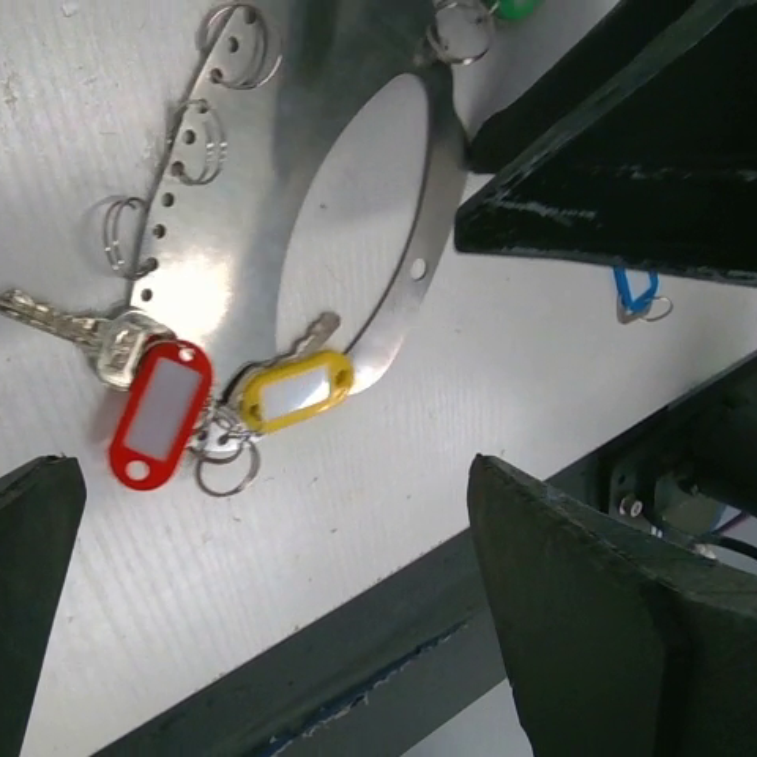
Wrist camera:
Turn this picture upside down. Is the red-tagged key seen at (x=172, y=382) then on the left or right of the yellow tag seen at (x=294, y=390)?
Right
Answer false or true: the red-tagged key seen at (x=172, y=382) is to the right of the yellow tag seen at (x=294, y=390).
False
